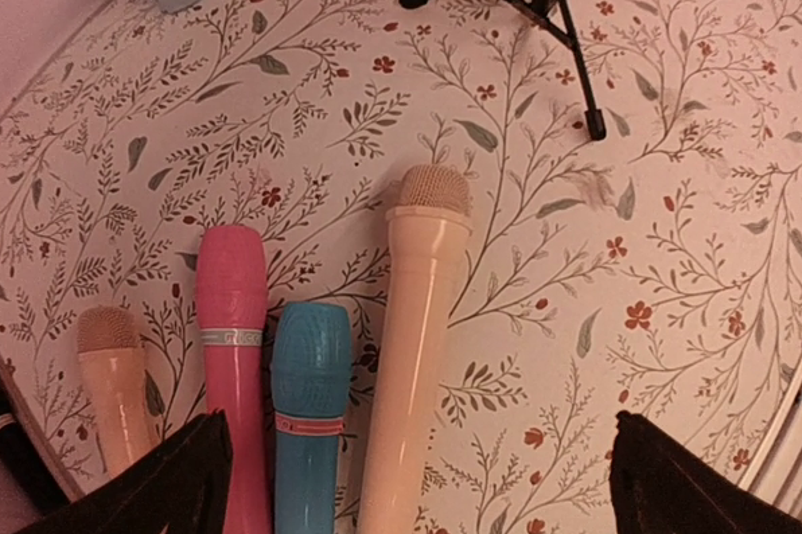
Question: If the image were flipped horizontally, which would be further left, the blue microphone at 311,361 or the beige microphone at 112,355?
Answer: the blue microphone

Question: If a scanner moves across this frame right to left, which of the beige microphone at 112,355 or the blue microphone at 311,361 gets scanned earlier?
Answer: the blue microphone

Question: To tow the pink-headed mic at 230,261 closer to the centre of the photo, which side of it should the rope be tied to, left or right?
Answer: right

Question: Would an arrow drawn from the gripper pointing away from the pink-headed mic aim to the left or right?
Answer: right

